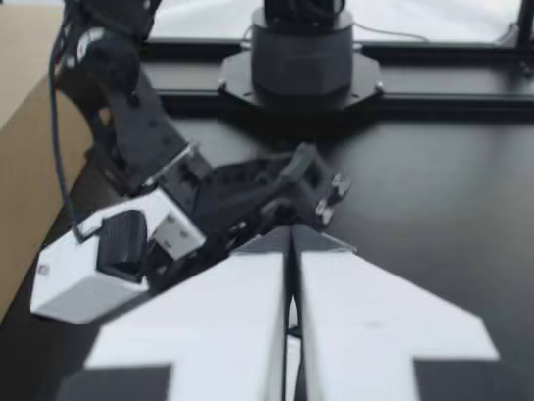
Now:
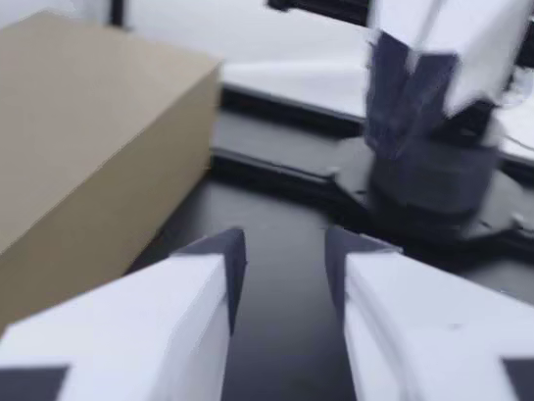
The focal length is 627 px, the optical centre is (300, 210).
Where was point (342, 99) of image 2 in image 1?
[221, 28]
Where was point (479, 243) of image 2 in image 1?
[353, 111]
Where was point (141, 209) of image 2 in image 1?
[69, 140]
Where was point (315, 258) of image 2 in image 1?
[223, 152]
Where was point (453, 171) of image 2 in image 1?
[316, 57]
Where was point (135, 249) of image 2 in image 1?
[74, 176]
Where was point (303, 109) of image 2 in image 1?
[185, 43]
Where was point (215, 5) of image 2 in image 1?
out of view
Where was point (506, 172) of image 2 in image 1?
[367, 56]
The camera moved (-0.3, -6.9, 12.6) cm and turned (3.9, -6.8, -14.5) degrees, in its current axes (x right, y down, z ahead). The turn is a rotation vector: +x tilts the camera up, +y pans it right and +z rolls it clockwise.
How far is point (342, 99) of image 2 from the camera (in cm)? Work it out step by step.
Same point in image 1: (221, 28)
Lens distortion: small
With the camera's turn undone = (221, 28) rotated by (-3.9, 6.8, 14.5) degrees = (337, 69)
Disparity in y = 69 - 99 = -30 px
Pixels from centre = 69 - 210 = -141 px
Depth = (focal length × move down - pixels from centre × move ahead) / disparity = (627 × (-6.9) - (-141) × 12.6) / (-30) = (-4326.3 - (-1776.6)) / (-30) = -2549.7 / (-30) = 85.0 cm
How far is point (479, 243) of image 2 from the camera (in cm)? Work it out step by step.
Same point in image 1: (353, 111)
Lens distortion: small
With the camera's turn undone = (353, 111) rotated by (-3.9, 6.8, 14.5) degrees = (446, 178)
Disparity in y = 178 - 243 = -65 px
Pixels from centre = 178 - 210 = -32 px
Depth = (focal length × move down - pixels from centre × move ahead) / disparity = (627 × (-6.9) - (-32) × 12.6) / (-65) = (-4326.3 - (-403.2)) / (-65) = -3923.1 / (-65) = 60.4 cm
